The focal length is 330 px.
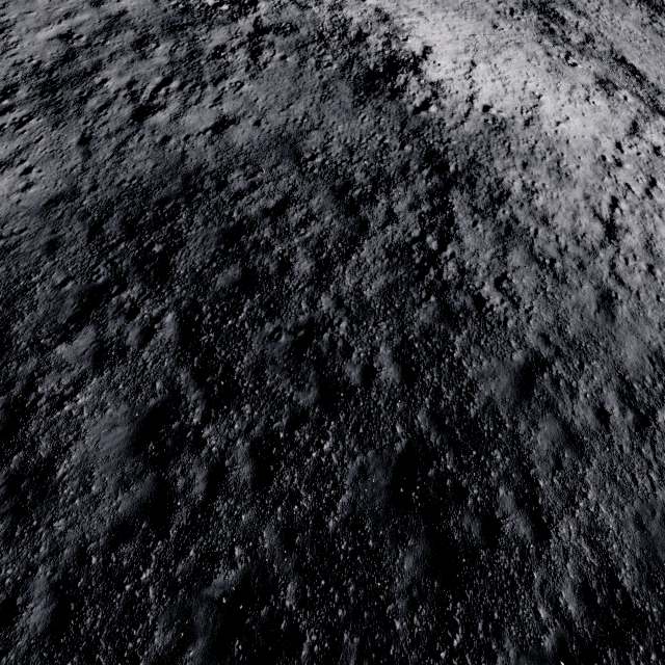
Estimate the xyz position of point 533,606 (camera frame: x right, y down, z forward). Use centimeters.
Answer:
(379, 516, 627)

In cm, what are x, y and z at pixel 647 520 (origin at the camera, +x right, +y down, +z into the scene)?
(675, 401, 711)

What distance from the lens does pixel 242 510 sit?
6.91 meters

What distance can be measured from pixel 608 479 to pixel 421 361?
15.8 ft

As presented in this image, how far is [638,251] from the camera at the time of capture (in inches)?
463

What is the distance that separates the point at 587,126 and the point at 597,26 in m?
21.5

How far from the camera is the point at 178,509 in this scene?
6.88m

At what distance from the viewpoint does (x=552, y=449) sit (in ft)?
25.4

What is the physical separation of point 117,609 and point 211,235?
9111 millimetres

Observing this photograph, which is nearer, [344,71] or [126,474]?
[126,474]

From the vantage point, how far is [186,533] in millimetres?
6684

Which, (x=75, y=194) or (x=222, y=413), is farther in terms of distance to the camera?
(x=75, y=194)

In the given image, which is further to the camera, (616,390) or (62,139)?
(62,139)

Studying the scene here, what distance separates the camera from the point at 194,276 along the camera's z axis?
31.4ft

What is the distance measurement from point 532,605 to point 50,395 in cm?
1118

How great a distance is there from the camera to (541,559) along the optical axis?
21.8 ft

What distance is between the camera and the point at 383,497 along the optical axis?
7.10 metres

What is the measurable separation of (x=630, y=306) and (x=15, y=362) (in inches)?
676

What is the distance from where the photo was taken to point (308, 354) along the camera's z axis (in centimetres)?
862

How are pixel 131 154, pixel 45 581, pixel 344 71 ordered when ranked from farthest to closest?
pixel 344 71 > pixel 131 154 > pixel 45 581

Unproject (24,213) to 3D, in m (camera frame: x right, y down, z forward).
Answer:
(-9.45, -3.65, 10.20)

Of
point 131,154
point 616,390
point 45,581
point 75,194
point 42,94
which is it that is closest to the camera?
point 45,581

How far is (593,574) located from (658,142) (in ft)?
73.0
